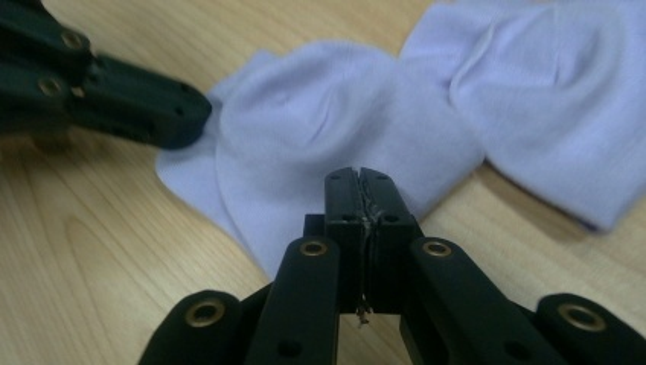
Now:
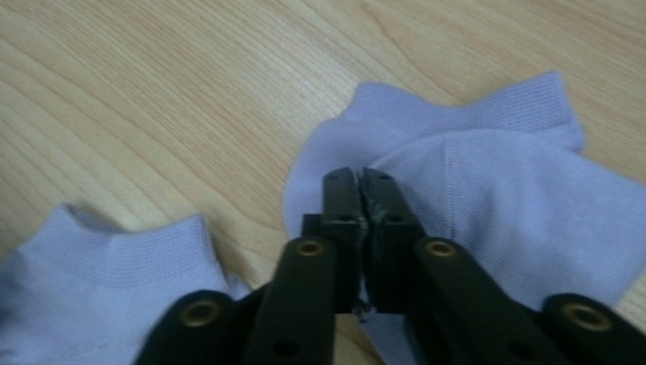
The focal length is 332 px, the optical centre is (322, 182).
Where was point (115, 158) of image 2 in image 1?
[248, 37]
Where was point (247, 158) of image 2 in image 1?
[356, 38]
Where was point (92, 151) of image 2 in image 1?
[230, 32]
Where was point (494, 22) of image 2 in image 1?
out of view
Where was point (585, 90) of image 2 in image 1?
out of view
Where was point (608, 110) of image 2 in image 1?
out of view
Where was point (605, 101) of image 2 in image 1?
out of view
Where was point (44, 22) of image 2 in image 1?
out of view
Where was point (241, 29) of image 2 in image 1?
out of view
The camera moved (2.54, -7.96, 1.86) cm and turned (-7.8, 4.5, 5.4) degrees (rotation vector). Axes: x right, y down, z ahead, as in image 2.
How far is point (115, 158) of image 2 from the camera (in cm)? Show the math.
In image 1: (248, 37)
Lens distortion: small
Corrected for the turn = (248, 37) rotated by (7.8, -4.5, -5.4) degrees = (197, -15)
Parallax in y = -15 − 158 = -173 px
Pixels from centre = -15 − 182 = -197 px
Depth = (focal length × move down − pixels from centre × move ahead) / parallax = (332 × (-7.96) − (-197) × 1.86) / (-173) = (-2642.72 − (-366.42)) / (-173) = -2276.3 / (-173) = 13.2 cm
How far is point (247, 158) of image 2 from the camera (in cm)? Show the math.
In image 1: (356, 38)
Lens distortion: small
Corrected for the turn = (356, 38) rotated by (7.8, -4.5, -5.4) degrees = (314, -20)
Parallax in y = -20 − 158 = -178 px
Pixels from centre = -20 − 182 = -202 px
Depth = (focal length × move down − pixels from centre × move ahead) / parallax = (332 × (-7.96) − (-202) × 1.86) / (-178) = (-2642.72 − (-375.72)) / (-178) = -2267 / (-178) = 12.7 cm
